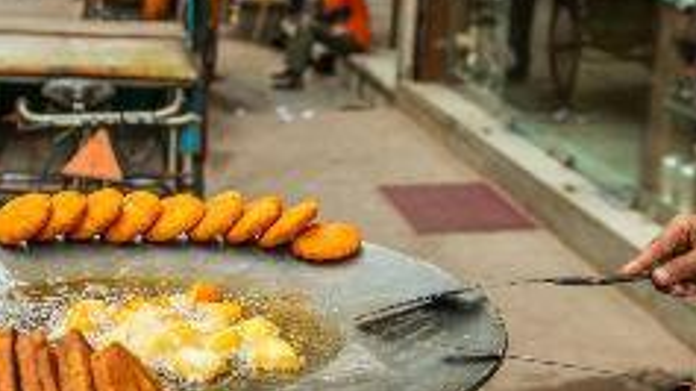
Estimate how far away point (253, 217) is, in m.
3.23
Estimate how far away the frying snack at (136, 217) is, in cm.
323.2
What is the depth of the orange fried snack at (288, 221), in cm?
321.3
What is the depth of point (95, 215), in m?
3.23
